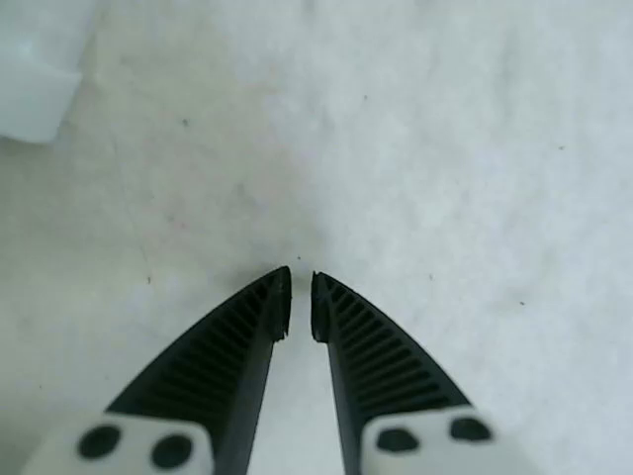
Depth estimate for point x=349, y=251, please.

I'd estimate 130 millimetres.

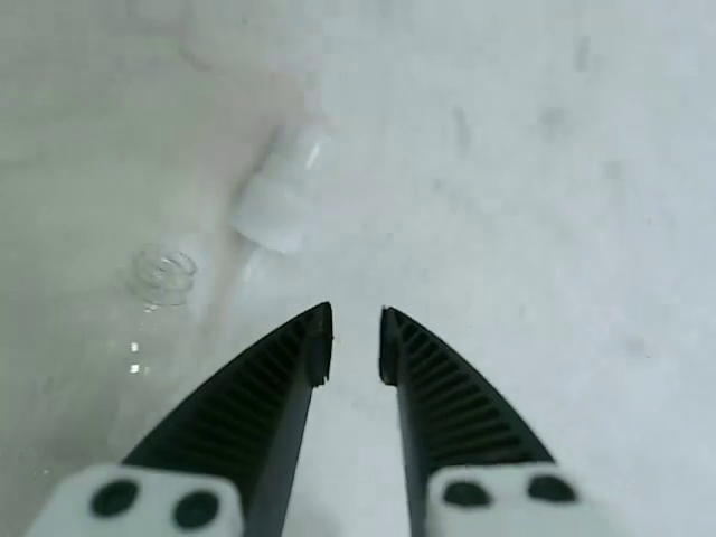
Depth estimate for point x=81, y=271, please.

I'd estimate 181 millimetres.

